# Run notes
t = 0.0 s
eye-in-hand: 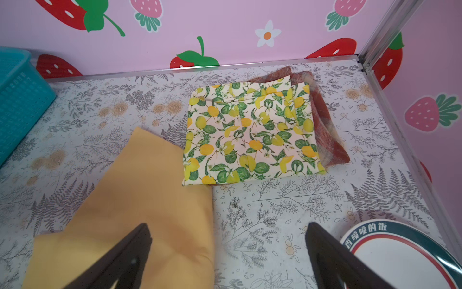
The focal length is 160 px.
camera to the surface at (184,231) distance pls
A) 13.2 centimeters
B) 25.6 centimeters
B
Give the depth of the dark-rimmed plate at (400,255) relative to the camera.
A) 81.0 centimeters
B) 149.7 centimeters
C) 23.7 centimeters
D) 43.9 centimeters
C
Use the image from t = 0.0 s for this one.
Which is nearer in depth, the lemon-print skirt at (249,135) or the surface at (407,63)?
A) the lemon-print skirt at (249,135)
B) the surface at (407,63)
A
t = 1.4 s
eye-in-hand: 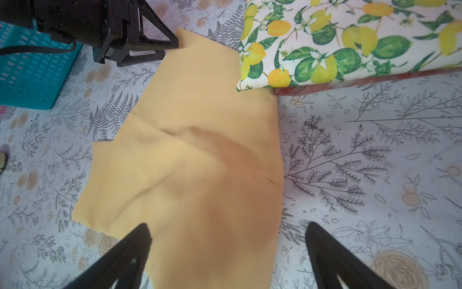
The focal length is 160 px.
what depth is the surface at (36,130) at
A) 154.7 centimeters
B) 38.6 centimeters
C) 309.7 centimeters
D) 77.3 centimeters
B
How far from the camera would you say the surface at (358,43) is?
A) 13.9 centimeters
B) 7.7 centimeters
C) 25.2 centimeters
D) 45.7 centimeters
A
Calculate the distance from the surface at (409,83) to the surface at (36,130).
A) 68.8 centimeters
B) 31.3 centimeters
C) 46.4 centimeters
A
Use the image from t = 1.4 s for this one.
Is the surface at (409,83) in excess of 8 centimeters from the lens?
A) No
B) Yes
B
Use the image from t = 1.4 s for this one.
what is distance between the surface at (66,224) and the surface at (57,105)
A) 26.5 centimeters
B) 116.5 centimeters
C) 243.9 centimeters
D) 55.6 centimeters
A
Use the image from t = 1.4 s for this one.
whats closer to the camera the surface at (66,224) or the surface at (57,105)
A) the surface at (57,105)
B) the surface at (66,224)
B
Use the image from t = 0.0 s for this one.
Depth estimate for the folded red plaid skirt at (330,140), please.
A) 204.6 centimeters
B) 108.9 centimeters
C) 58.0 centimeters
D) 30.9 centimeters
D
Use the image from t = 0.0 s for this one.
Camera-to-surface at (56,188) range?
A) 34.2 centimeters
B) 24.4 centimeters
A
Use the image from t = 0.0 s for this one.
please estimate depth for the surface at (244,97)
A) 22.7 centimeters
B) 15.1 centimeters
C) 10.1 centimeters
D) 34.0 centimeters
D
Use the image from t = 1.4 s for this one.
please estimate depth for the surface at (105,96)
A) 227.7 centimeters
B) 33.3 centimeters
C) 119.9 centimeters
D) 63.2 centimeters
B
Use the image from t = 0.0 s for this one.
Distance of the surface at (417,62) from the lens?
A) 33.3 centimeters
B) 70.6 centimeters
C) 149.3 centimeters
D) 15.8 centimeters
A
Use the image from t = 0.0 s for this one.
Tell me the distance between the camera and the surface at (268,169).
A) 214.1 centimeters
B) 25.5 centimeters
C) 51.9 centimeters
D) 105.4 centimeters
B
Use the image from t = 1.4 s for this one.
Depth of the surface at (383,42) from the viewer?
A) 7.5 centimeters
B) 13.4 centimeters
B
